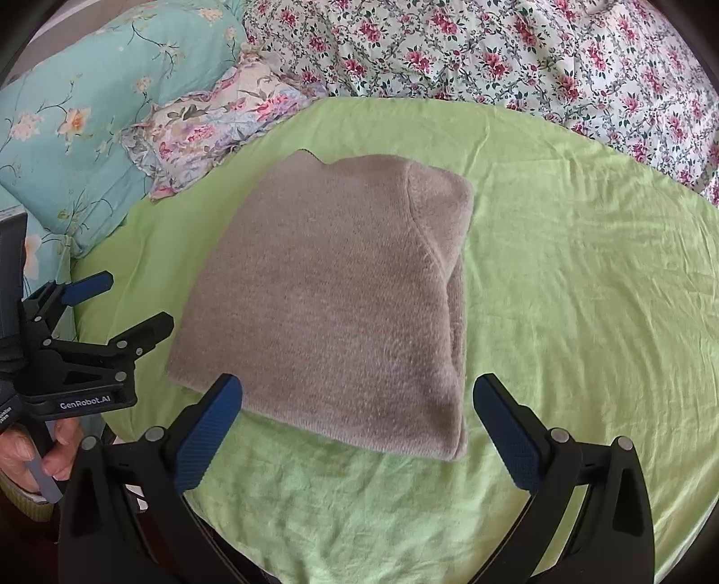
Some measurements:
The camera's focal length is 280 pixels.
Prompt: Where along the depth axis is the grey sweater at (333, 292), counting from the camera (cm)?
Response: 18.4 cm

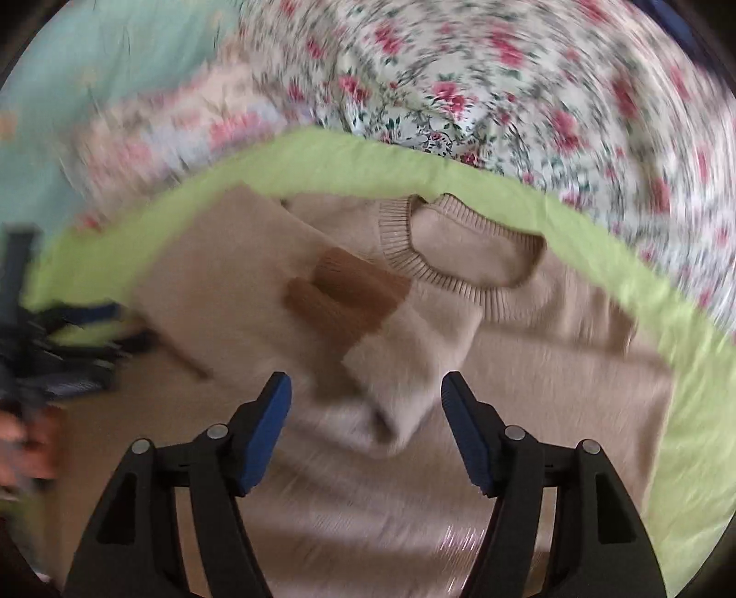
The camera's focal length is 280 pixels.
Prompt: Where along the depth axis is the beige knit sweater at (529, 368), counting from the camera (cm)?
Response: 16.4 cm

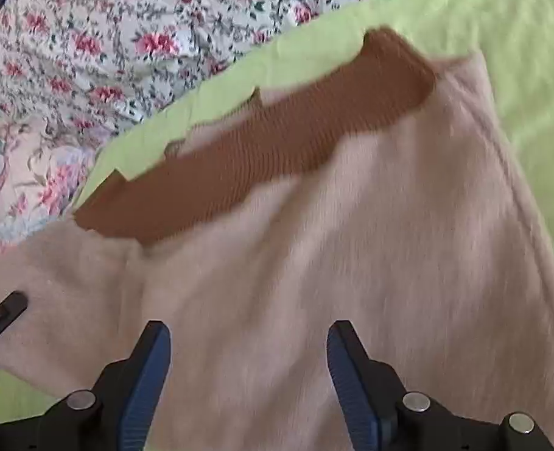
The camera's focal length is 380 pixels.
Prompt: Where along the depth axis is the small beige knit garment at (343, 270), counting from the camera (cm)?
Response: 19.6 cm

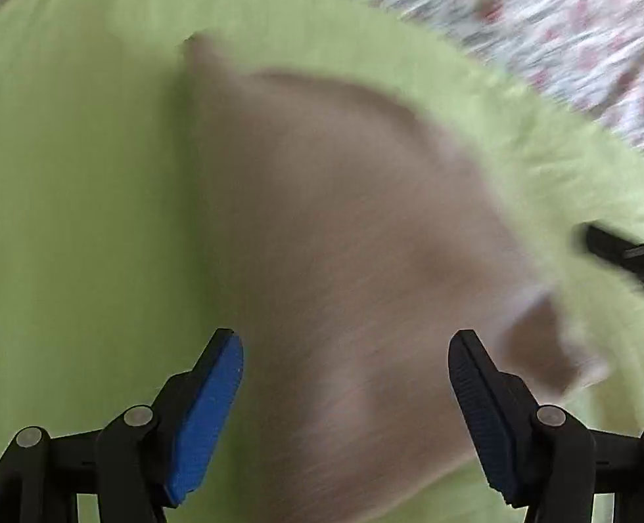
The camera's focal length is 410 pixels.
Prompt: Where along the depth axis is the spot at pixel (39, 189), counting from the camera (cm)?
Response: 18.4 cm

